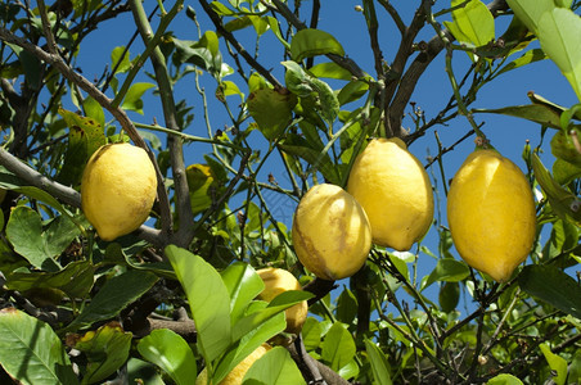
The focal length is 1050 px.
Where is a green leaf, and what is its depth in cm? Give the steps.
Position in the image: (205, 300)
Edge pixels: (184, 249), (223, 352)
Apparent span = √((223 - 184)² + (352 - 249)²) = 110 px
True span ≈ 7.0 cm
Depth = focal length × true span / apparent span = 1050 × 7.0 / 110 = 66.8 cm
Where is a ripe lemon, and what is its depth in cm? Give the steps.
Position in the image: (491, 213)
Edge pixels: (483, 150), (500, 281)
Apparent span = √((500 - 483)² + (281 - 150)²) = 132 px
True span ≈ 9.3 cm
Depth = focal length × true span / apparent span = 1050 × 9.3 / 132 = 74.0 cm
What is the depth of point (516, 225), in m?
0.734
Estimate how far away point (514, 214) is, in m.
0.734
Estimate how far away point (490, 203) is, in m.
0.735
